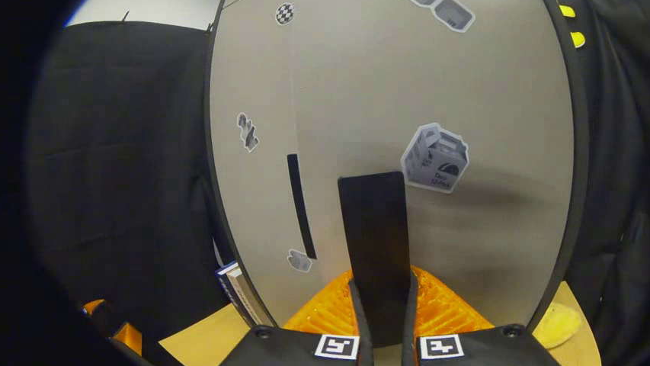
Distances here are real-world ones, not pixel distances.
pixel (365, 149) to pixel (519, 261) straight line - 139 mm.
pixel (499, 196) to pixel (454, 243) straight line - 45 mm.
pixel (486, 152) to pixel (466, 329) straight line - 109 mm.
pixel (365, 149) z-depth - 144 mm.
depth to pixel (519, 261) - 122 mm.
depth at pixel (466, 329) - 66 mm.
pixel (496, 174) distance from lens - 118 mm.
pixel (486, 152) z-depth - 118 mm.
